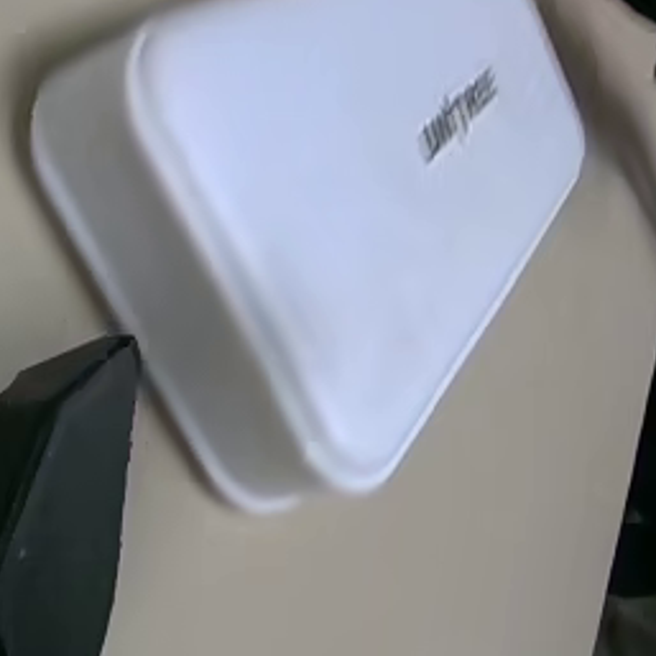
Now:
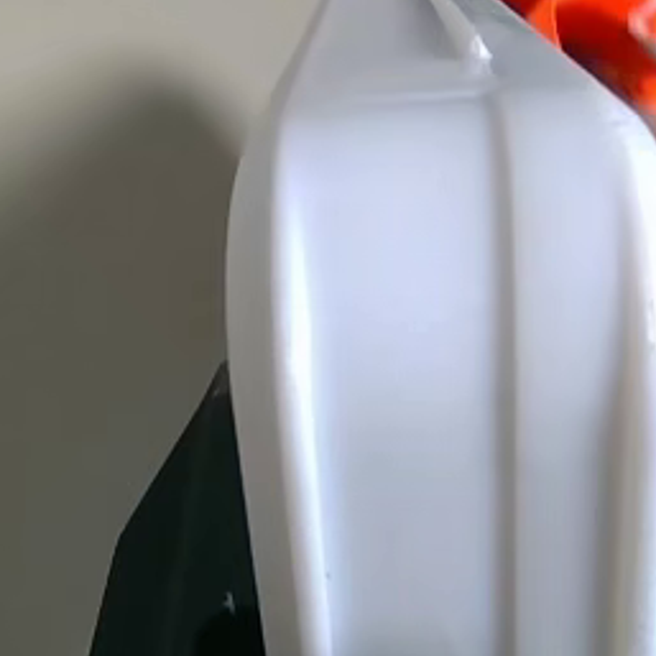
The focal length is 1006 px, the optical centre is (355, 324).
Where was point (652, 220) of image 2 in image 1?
moved
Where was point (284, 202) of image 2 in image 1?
moved
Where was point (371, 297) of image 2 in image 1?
moved
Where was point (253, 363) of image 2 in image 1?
moved
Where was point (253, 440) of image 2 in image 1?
moved
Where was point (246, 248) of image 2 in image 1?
moved
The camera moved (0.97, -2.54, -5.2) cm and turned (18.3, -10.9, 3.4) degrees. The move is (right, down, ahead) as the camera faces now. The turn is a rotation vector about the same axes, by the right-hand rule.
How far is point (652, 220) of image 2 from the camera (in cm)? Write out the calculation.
Match in image 1: it moved, so can't triangulate
Depth by eye: about 6.7 cm
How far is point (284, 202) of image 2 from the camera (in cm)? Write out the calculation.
Match in image 1: it moved, so can't triangulate
Depth by eye: about 6.8 cm
